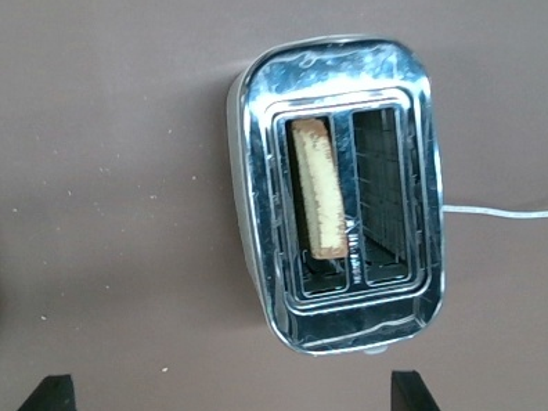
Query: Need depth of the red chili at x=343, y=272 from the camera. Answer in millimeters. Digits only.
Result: not in frame
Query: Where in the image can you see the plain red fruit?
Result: no plain red fruit visible
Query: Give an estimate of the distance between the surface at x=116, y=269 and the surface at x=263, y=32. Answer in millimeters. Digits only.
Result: 295
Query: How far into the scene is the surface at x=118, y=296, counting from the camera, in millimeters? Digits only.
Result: 579
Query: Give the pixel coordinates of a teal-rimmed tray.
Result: no teal-rimmed tray in this image
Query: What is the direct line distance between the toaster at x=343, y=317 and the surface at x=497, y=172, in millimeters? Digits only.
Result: 307
